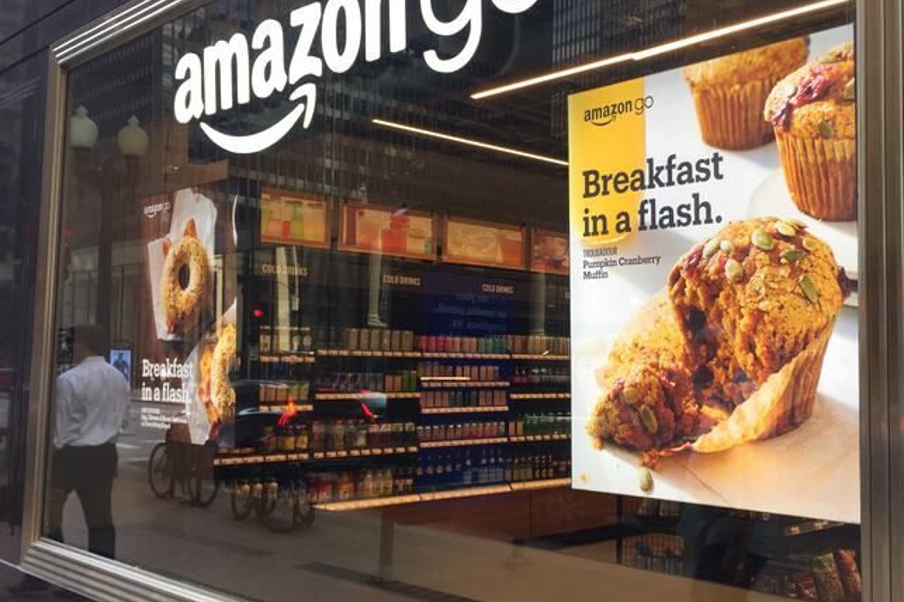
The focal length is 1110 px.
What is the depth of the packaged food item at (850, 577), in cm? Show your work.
Edge pixels: (845, 548), (853, 600)
Physical size ≈ 13.3 cm
Apparent size = √((853 − 845)² + (600 − 548)²) = 53 px
Distance = focal length × physical size ÷ apparent size = 1110 × 13.3 ÷ 53 = 278.5 cm
